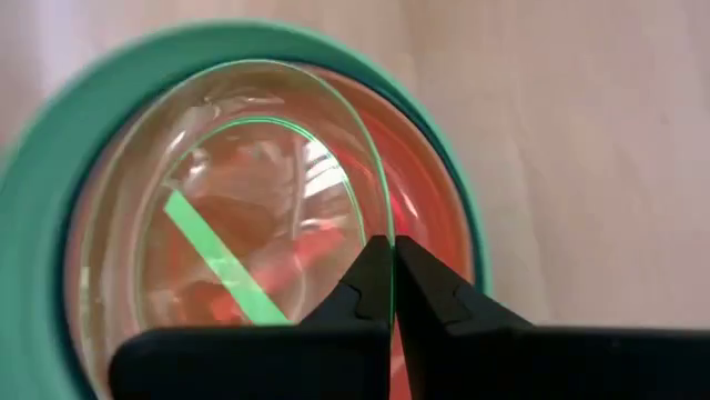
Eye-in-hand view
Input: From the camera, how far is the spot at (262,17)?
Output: 21.4 cm.
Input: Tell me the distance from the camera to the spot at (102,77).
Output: 19.1 cm.
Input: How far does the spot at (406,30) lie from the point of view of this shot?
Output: 20.1 cm.
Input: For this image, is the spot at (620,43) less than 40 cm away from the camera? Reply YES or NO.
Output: YES.
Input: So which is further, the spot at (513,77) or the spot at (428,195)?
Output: The spot at (513,77).
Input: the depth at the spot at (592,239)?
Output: 17.8 cm.
